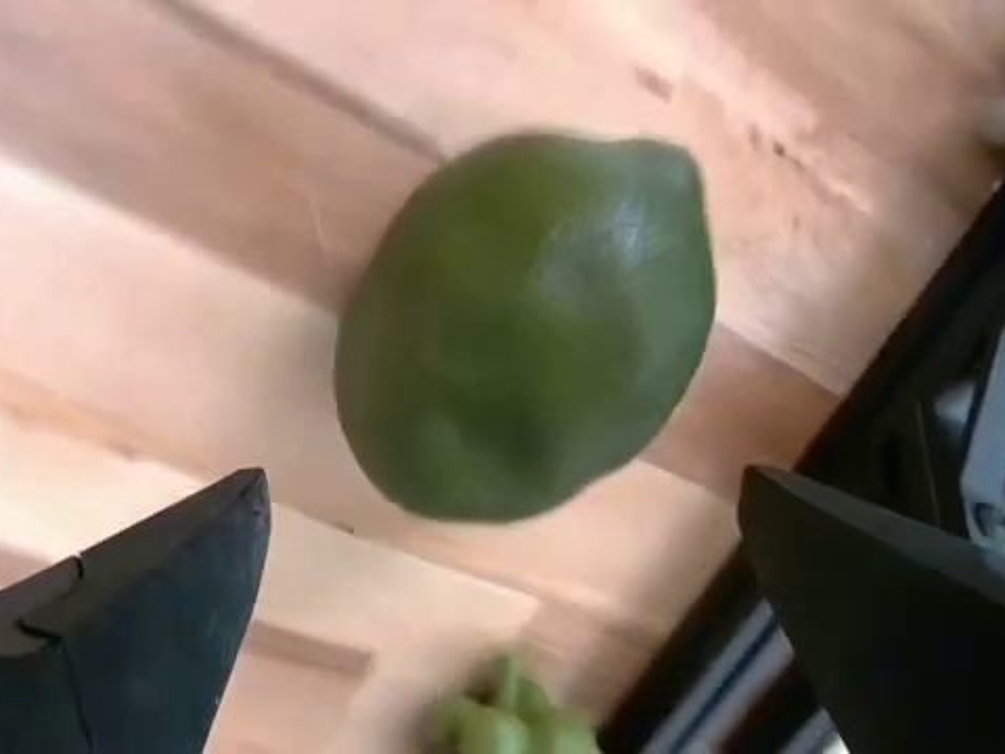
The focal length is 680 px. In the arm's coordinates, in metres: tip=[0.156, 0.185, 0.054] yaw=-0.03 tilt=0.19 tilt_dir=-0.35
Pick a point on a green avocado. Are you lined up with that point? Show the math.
Green avocado: at (522, 323)
Where the gripper would land: (474, 403)
Gap right in the picture ≈ 0.008 m
Gap up in the picture ≈ 0.017 m
Picture right, in the arm's axes = (cos(yaw), sin(yaw)) = (cos(-0.03), sin(-0.03)) = (1.000, -0.030)
Picture up, in the arm's axes = (-sin(yaw), cos(yaw)) = (0.030, 1.000)
Move = gap right × picture right + gap up × picture up = 0.008 × (1.000, -0.030) + 0.017 × (0.030, 1.000) = (0.009, 0.017) m
Goal = tip + move = (0.156, 0.185) + (0.009, 0.017) = (0.165, 0.202) m
Length of the move = √(0.009² + 0.017²) = 0.019 m
Lined up (within 0.02 m)? 0.019 < 0.02, so yes
